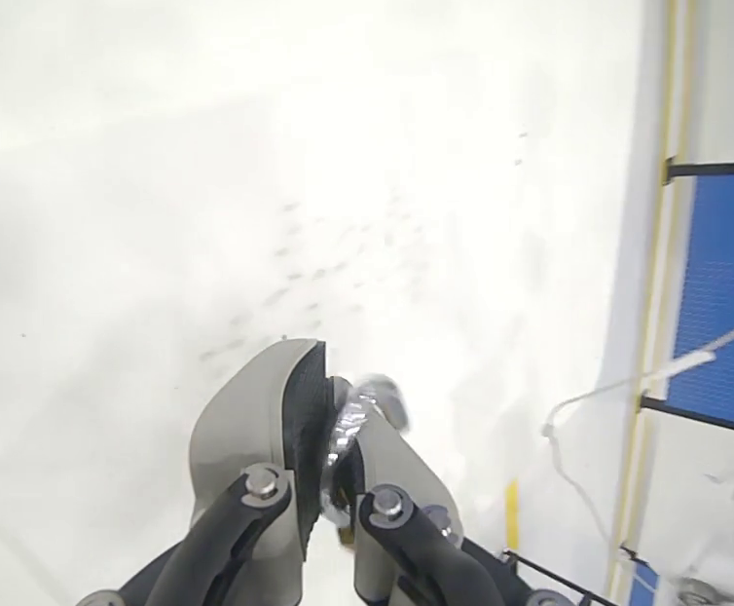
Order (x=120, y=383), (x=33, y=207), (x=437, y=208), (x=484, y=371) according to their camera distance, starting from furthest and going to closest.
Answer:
(x=484, y=371)
(x=437, y=208)
(x=120, y=383)
(x=33, y=207)

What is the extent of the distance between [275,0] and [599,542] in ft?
12.860

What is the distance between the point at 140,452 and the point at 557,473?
263.8 centimetres

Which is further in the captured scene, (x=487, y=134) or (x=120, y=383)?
(x=487, y=134)

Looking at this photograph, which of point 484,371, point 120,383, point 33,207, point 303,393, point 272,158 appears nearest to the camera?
point 303,393

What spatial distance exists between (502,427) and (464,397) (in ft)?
0.270

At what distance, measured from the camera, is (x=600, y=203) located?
17.93 inches

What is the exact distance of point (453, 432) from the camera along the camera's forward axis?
1.115 ft

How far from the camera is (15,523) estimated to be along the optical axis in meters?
0.142

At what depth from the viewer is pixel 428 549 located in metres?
0.078

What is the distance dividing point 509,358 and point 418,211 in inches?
6.66

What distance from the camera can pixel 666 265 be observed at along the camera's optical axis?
2813mm

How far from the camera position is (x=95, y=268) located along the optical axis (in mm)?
155

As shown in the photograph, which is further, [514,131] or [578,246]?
[578,246]

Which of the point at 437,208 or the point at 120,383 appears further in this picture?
the point at 437,208

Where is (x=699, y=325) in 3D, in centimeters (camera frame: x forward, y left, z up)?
(275.0, -191.2, -13.0)

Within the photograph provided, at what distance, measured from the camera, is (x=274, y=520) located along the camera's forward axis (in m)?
0.082

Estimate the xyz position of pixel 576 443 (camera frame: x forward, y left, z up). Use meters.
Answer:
(2.536, -1.165, -0.771)

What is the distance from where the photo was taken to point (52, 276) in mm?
146

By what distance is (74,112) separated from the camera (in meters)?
0.147

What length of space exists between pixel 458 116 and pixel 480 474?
0.273 meters

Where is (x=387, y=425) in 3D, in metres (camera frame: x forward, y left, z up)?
(0.120, -0.006, -0.032)

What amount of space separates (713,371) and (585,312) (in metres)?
2.953
